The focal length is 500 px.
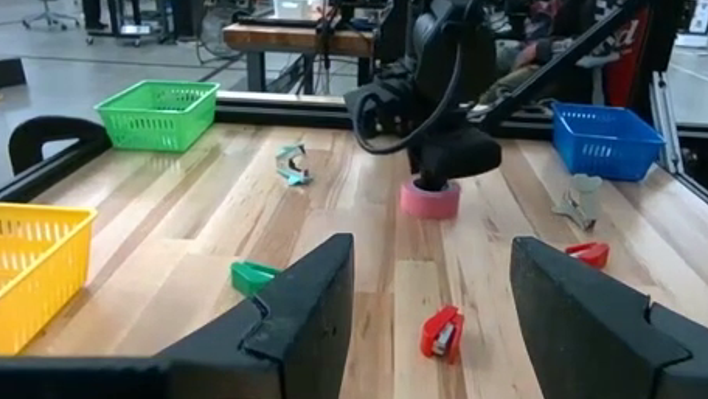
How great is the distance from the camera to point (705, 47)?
12.443 ft

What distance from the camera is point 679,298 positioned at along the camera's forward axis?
391mm

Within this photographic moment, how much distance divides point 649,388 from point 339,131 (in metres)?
0.707

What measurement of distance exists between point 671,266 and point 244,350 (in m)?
0.479

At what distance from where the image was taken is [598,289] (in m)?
0.076

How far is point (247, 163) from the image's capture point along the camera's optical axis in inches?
24.66

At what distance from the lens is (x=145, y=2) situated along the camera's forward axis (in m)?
4.130

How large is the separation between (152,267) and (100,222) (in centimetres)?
10.3

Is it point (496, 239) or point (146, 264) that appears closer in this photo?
point (146, 264)

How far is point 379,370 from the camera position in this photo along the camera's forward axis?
321 mm

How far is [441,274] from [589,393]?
351 millimetres

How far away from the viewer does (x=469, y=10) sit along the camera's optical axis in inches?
14.18

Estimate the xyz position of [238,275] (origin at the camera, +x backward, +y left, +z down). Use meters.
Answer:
(-0.389, 0.086, 0.057)

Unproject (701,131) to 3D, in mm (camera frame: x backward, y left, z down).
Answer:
(-728, -534, -105)

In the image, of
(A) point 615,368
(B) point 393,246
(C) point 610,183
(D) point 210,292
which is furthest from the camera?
(C) point 610,183

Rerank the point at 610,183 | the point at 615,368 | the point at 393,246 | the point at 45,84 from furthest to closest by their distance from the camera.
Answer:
1. the point at 45,84
2. the point at 610,183
3. the point at 393,246
4. the point at 615,368

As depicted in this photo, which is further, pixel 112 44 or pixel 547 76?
pixel 112 44

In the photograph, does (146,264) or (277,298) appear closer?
(277,298)

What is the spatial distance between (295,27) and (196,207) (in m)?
0.978

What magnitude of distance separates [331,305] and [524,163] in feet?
2.032

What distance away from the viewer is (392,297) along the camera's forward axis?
1.280ft

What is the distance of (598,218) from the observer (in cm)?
51.8

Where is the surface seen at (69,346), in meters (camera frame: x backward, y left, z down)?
(-0.337, 0.181, 0.094)
